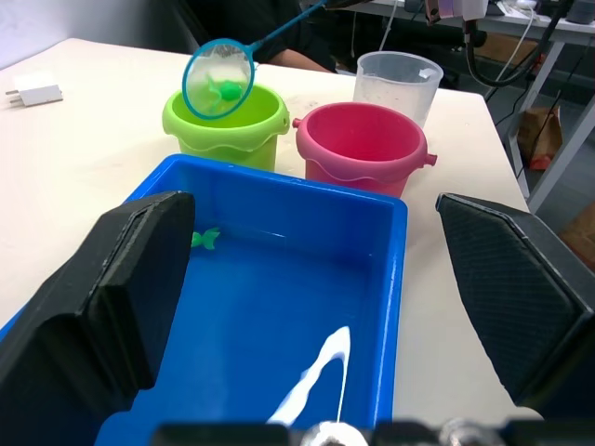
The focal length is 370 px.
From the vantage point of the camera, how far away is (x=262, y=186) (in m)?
0.275

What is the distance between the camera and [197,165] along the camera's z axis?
0.281m

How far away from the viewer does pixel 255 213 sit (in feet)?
0.951

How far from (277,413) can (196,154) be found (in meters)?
0.206

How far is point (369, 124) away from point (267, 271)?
0.175 meters

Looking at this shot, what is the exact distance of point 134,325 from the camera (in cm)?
6.2

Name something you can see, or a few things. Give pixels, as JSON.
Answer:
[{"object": "clear cup", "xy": [397, 81]}]

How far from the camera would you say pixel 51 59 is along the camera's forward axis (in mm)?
647

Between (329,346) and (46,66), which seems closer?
(329,346)

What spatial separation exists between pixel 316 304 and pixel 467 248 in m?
0.186

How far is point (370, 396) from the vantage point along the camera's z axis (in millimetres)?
159

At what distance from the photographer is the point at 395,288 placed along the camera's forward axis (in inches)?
8.10

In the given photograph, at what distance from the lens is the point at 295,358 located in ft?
0.749

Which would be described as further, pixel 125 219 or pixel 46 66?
pixel 46 66

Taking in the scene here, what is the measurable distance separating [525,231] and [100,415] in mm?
84

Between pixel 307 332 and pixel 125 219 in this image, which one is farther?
pixel 307 332

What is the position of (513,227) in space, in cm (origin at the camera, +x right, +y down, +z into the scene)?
(4.2, 0.0, 6.9)

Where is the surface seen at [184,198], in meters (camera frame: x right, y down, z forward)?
(-0.028, -0.007, 0.092)
